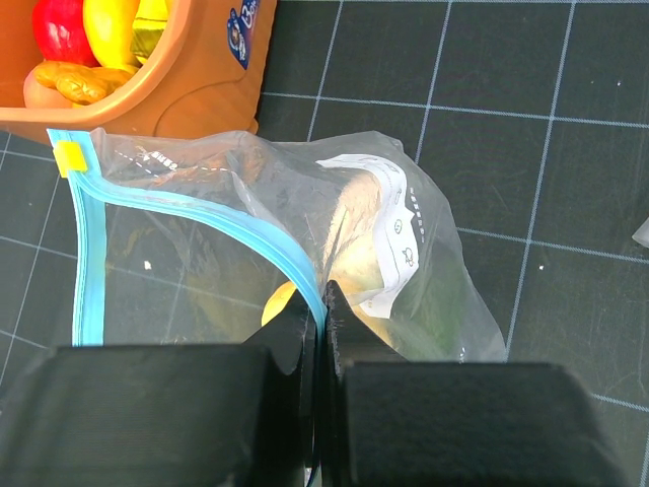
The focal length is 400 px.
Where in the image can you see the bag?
(183, 269)

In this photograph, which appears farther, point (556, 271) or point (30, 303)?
point (30, 303)

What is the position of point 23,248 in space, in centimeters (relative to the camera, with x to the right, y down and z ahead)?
(-37.1, 0.6, 48.2)

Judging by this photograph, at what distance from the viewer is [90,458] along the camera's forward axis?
29mm

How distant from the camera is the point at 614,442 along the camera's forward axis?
11.44 inches

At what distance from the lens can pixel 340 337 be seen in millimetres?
89

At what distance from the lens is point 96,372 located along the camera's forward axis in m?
0.033

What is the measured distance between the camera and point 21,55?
0.392m

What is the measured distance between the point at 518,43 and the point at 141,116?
0.321 metres

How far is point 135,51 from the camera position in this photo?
366 millimetres

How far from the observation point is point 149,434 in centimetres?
3.0

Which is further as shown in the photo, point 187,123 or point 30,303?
point 30,303

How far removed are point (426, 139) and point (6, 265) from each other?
20.35 inches

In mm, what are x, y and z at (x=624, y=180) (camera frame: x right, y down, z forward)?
(237, -50, 312)

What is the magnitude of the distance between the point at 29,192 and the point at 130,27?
268 millimetres

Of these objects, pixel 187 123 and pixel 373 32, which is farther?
pixel 373 32

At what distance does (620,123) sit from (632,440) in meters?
0.244

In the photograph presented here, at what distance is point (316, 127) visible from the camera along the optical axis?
1.291 ft
